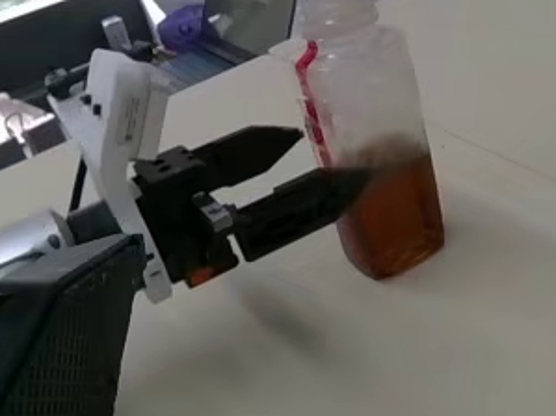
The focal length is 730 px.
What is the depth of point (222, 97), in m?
0.726
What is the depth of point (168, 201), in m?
0.346
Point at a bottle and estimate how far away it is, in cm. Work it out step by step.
Pixel: (359, 95)
Edge pixels: (313, 140), (422, 118)
Span in pixels = √((422 − 313)² + (140 − 118)²) = 111 px
Real span ≈ 5.9 cm
Depth = focal length × real span / span in pixels = 730 × 5.9 / 111 = 38.8 cm
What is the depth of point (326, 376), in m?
0.359
